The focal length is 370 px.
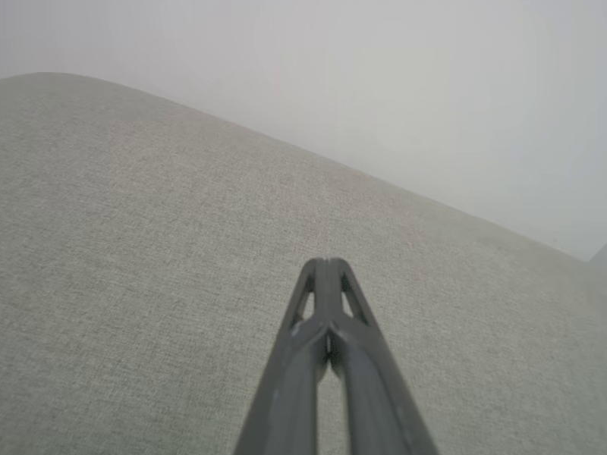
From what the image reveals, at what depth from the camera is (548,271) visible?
1.417 ft

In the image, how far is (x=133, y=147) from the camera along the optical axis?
35.8 cm

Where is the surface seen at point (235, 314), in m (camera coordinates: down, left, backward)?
(0.054, 0.043, -0.243)

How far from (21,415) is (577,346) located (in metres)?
0.411

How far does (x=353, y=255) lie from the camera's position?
12.68 inches

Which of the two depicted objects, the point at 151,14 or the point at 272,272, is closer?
the point at 272,272

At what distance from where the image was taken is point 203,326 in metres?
0.232

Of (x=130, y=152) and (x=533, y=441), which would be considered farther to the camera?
(x=130, y=152)

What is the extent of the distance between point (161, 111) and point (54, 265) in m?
0.273

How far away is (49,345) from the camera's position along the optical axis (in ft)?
0.655

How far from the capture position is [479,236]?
0.442 m

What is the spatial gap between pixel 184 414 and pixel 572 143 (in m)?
0.763

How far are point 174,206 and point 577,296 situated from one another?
0.438 m

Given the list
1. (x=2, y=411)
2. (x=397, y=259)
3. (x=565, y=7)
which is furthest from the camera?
(x=565, y=7)

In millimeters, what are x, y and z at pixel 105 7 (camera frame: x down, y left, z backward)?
(-345, 311, -582)

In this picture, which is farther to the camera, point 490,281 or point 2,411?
point 490,281

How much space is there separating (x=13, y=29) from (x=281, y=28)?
441 millimetres

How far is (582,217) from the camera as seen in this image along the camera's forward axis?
740mm

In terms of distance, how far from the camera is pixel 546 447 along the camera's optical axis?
0.242 metres

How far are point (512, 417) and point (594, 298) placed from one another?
0.268m

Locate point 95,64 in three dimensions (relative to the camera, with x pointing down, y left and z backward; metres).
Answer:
(-0.275, 0.348, -0.631)

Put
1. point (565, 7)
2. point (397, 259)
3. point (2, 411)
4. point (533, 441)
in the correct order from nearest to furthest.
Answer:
point (2, 411)
point (533, 441)
point (397, 259)
point (565, 7)

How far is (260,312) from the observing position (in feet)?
0.819
